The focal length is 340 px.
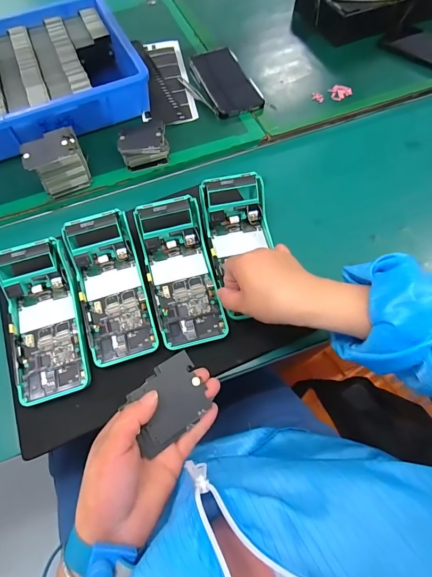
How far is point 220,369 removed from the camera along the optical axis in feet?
1.251

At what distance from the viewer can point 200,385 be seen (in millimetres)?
336

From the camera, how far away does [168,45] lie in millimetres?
611

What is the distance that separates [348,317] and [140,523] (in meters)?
0.224

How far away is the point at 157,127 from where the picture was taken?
18.88 inches

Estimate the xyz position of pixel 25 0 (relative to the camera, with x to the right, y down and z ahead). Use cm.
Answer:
(-106.8, -162.0, 166.3)

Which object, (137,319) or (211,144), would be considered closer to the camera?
(137,319)

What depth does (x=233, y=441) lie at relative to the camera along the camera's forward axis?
16.96 inches

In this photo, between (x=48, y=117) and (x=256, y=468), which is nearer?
(x=256, y=468)

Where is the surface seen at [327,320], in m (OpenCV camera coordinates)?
(0.092, 0.025, 0.309)

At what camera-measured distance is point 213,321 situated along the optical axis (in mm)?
396

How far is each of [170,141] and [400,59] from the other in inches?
18.05

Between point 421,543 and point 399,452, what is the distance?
0.444 metres

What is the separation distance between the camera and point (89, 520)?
0.256 metres

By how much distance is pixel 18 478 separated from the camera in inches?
42.25

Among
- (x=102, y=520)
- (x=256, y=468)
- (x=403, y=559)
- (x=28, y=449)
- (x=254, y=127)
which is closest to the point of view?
(x=403, y=559)

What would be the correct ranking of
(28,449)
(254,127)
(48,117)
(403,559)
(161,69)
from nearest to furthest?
(403,559) < (28,449) < (48,117) < (254,127) < (161,69)

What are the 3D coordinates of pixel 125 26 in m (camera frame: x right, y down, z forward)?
(-0.250, -0.727, 0.859)

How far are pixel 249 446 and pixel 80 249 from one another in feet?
0.979

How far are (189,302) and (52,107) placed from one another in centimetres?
34.7

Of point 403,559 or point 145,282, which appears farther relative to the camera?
point 145,282

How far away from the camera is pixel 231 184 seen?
40.5 centimetres

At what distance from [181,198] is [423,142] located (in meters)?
0.401
